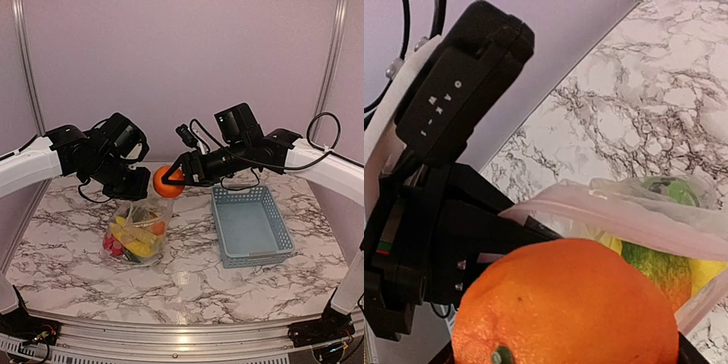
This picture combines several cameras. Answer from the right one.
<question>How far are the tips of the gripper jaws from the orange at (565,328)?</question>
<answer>3.5 cm</answer>
